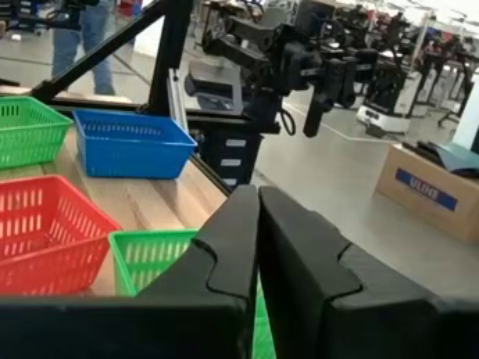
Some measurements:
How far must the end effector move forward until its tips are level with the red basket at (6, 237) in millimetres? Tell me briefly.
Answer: Approx. 252mm.
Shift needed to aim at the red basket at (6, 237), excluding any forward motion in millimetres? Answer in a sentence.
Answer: Translate 209mm to the left and 176mm down.
